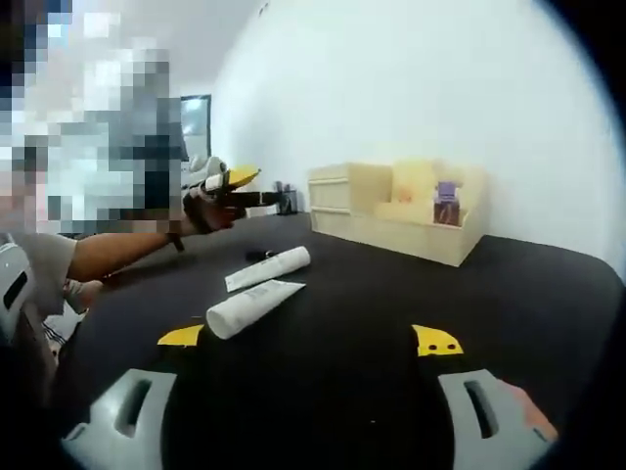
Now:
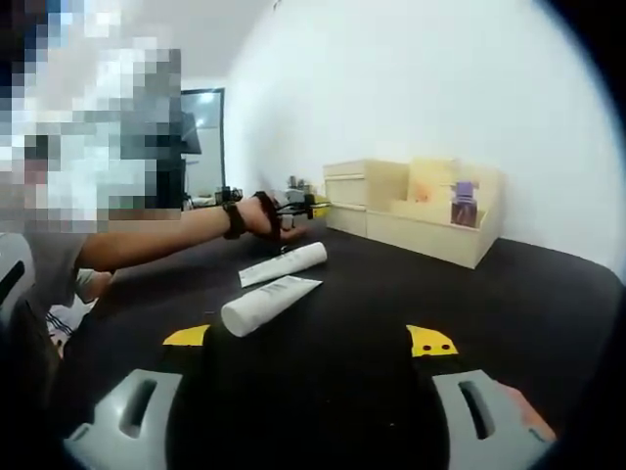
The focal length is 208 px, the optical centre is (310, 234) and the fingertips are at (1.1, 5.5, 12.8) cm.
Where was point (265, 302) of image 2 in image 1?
[248, 305]
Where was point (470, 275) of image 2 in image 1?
[455, 273]
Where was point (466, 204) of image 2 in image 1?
[448, 203]
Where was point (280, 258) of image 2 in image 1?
[264, 263]
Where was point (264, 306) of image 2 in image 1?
[247, 310]
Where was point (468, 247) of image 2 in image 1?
[451, 245]
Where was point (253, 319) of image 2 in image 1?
[237, 322]
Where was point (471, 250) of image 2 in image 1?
[455, 248]
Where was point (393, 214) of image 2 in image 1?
[377, 216]
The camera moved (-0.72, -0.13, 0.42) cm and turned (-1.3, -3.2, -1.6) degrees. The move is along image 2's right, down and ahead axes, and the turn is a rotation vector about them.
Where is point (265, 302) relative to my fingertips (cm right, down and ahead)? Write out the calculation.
In image 1: (248, 305)
Lens distortion: small
Corrected for the turn = (248, 305) rotated by (1.3, 3.2, 1.6) degrees = (259, 297)
Disparity in x = 259 − 265 = -6 px, too small to triangulate
Estimated depth ≈ 15.7 cm
Right of the camera ≈ -3.6 cm
Down from the camera ≈ 5.4 cm
Offset = (right, down, depth) − fingertips = (-3.6, 5.4, 15.7) − (1.1, 5.5, 12.8) = (-4.7, -0.1, 2.9) cm
Between the fingers? no
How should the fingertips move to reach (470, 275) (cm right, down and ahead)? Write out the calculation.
In image 1: (455, 273)
Lens distortion: too large to triangulate
Estimated depth ≈ 19.6 cm
Right of the camera ≈ 19.7 cm
Down from the camera ≈ 5.1 cm
Offset = (right, down, depth) − fingertips = (19.7, 5.1, 19.6) − (1.1, 5.5, 12.8) = (18.6, -0.4, 6.8) cm
Between the fingers? no
